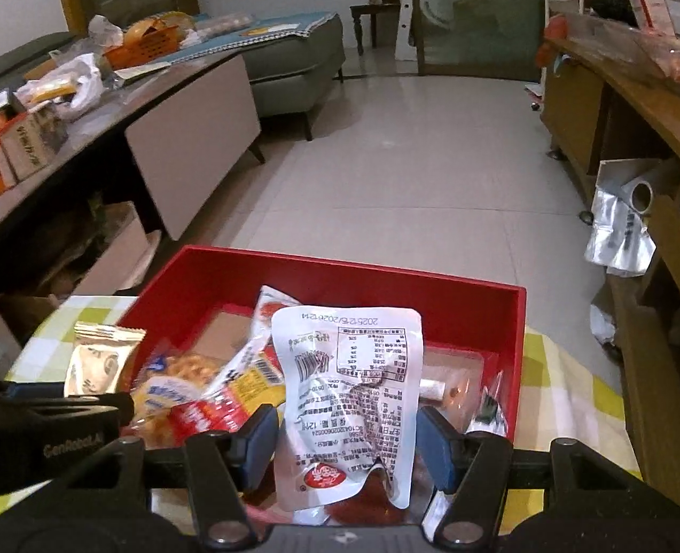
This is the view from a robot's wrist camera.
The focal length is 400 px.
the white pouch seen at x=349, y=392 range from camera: 13.6 cm
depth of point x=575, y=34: 76.9 cm
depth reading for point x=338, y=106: 164.8 cm
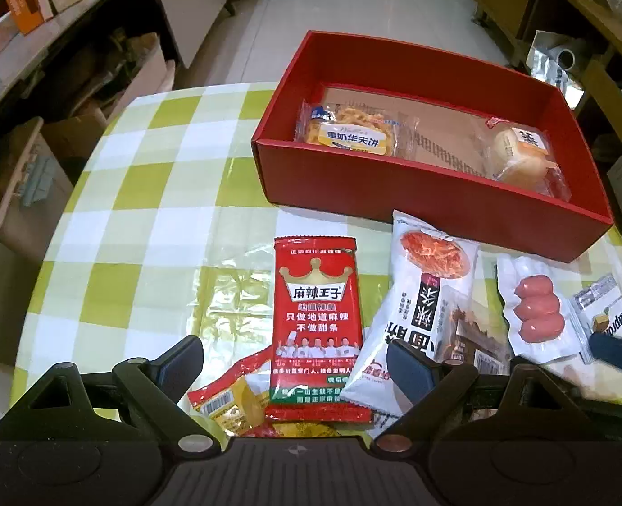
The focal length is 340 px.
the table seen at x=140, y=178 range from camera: 29.7 cm
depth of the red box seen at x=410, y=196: 22.7 cm
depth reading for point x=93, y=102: 48.1 cm
